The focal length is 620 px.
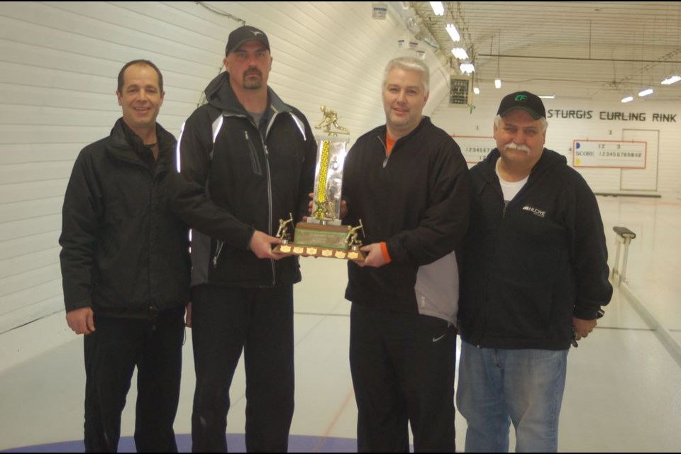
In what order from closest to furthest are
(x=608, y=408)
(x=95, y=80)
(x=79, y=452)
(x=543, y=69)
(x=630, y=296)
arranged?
1. (x=79, y=452)
2. (x=608, y=408)
3. (x=95, y=80)
4. (x=630, y=296)
5. (x=543, y=69)

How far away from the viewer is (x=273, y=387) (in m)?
2.69

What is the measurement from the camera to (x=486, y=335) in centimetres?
244

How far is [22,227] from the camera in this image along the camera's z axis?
5082 mm

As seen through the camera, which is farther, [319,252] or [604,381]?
[604,381]

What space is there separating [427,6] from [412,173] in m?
14.4

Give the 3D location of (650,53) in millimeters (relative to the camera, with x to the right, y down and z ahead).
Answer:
(9980, -5577, 20016)

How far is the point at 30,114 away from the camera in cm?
483

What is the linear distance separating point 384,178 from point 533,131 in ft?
1.97

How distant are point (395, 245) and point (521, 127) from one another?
2.18 feet

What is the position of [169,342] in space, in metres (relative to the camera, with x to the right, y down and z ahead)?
(-0.74, 0.50, 2.70)

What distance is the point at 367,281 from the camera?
8.35 feet

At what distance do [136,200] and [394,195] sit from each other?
1.07m

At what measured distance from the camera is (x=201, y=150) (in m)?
2.49

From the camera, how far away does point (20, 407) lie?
4.23m

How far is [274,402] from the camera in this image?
2.70 metres

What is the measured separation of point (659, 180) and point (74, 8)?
74.1ft

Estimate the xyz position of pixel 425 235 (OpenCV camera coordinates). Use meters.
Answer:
(0.32, 0.03, 2.34)

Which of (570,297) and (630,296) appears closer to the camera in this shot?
(570,297)

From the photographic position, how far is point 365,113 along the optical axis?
1681 centimetres

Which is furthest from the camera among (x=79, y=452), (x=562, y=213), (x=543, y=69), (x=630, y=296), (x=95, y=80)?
(x=543, y=69)

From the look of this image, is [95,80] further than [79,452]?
Yes

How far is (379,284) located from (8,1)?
3486 mm
